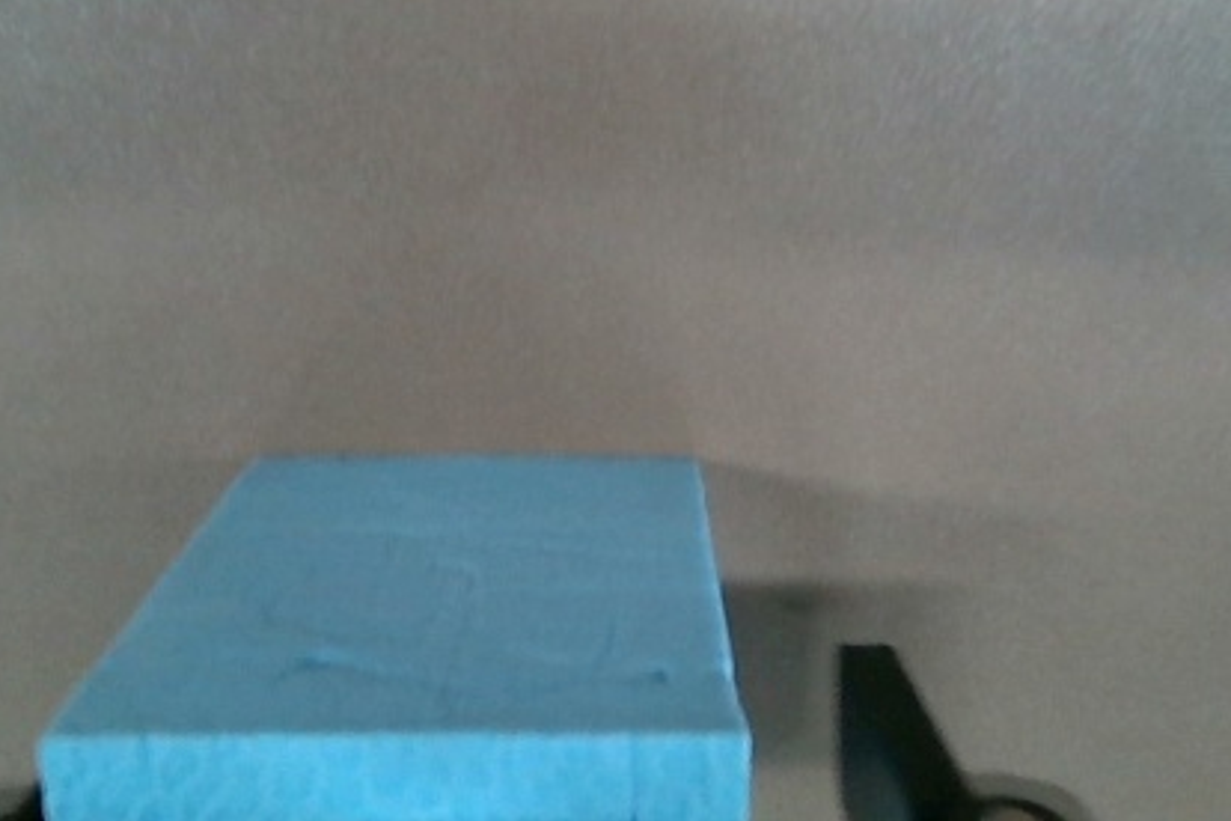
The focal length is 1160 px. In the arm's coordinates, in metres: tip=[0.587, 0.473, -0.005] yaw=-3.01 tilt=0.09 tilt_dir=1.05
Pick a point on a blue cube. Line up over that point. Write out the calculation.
Blue cube: pixel (420, 685)
Where the gripper would land: (523, 676)
Offset right in the picture: about -0.002 m
Offset up in the picture: about 0.034 m
Picture right, in the arm's axes = (cos(yaw), sin(yaw)) = (cos(-3.01), sin(-3.01)) = (-0.991, -0.131)
Picture up, in the arm's axes = (-sin(yaw), cos(yaw)) = (0.131, -0.991)
Move = offset right * picture right + offset up * picture up = -0.002 * (-0.991, -0.131) + 0.034 * (0.131, -0.991) = (0.006, -0.033) m
Target = tip + move = (0.587, 0.473) + (0.006, -0.033) = (0.593, 0.440) m
Distance to move = sqrt(0.006^2 + (-0.033)^2) = 0.034 m
Lined up before the move (within 0.02 m)? 0.034 >= 0.02, so no
